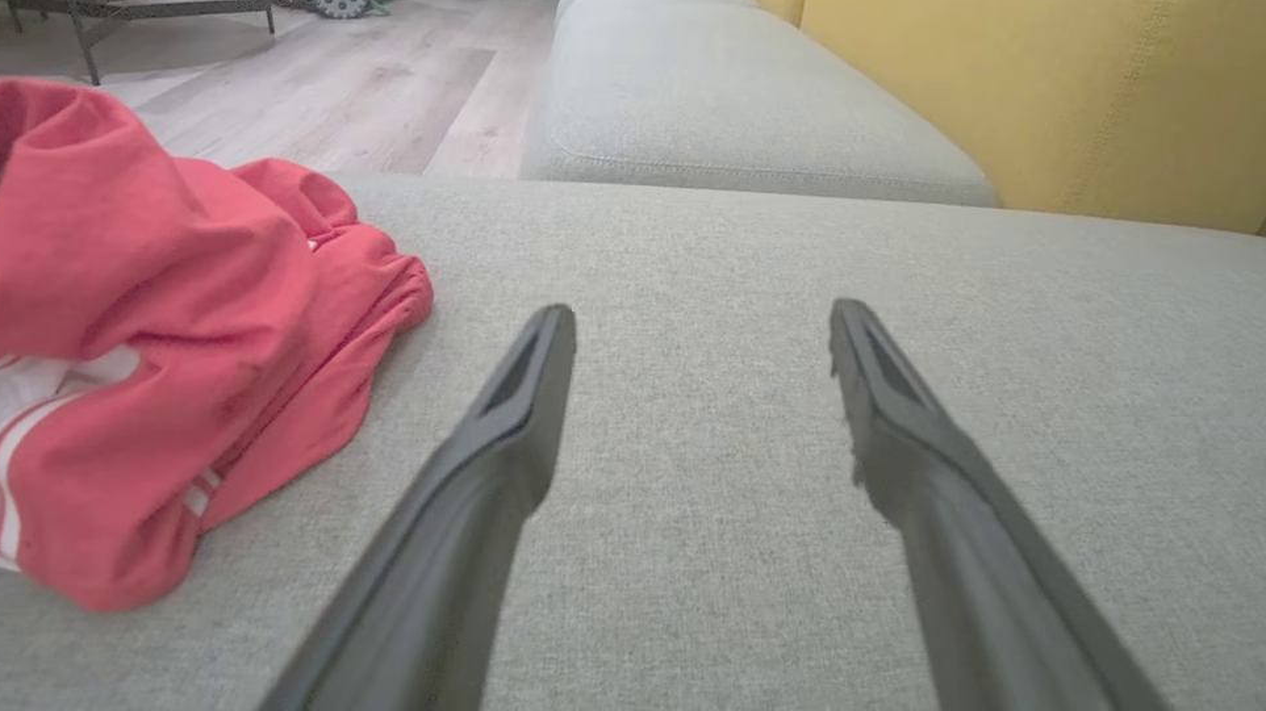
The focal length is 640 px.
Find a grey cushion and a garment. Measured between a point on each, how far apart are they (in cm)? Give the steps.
Grey cushion: at (1250, 426), depth ≈ 33.4 cm
Garment: at (134, 305), depth ≈ 20.1 cm
Gap across the image ≈ 48.3 cm
Depth gap = 33.4 - 20.1 = 13.3 cm
Straight-line distance = √(gap across the image² + depth gap²) = √(48.3² + 13.3²) = 50.1 cm
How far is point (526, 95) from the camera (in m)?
1.963
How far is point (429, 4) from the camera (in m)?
2.976
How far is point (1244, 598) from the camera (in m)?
0.251
